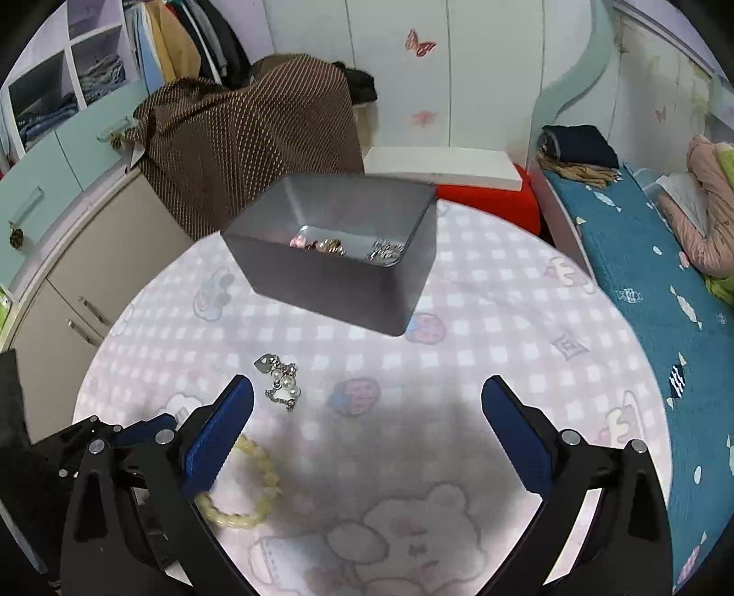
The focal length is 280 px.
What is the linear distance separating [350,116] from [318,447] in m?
0.935

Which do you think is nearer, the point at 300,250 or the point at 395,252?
the point at 300,250

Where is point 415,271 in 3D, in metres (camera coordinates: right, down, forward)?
(0.031, -0.017, 0.179)

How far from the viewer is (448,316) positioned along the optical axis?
0.653 feet

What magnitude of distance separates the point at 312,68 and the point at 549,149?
88.3 cm

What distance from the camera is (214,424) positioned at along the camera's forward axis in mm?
74

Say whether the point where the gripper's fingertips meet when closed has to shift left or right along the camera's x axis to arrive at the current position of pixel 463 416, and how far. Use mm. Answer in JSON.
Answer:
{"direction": "right", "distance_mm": 56}

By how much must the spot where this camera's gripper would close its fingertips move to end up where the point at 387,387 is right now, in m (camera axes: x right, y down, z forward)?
(0.012, 0.019, 0.043)

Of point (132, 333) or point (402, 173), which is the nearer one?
point (132, 333)

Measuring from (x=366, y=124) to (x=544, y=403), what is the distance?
1294 millimetres

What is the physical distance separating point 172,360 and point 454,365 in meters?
0.232

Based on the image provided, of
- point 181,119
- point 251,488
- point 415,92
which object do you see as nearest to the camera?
point 251,488

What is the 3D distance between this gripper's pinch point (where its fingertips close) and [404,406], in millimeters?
49

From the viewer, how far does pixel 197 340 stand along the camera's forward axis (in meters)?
0.216

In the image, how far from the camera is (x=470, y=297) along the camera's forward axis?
0.206m

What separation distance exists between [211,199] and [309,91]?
403mm

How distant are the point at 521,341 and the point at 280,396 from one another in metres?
0.170

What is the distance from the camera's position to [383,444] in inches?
5.87

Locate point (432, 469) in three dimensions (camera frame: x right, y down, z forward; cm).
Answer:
(3.7, 9.6, 13.5)

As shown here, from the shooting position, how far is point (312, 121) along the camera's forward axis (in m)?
0.630

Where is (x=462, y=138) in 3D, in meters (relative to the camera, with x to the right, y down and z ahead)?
(0.428, -0.717, 1.075)

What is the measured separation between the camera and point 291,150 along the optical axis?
23.17 inches

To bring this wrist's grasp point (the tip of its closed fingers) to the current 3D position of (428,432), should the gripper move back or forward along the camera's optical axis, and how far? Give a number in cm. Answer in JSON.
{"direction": "forward", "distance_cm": 2.1}

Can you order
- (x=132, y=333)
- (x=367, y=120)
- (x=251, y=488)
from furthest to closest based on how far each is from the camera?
(x=367, y=120), (x=132, y=333), (x=251, y=488)

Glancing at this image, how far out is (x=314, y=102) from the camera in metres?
0.610

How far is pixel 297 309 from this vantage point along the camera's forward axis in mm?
223

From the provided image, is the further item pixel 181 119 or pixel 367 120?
pixel 367 120
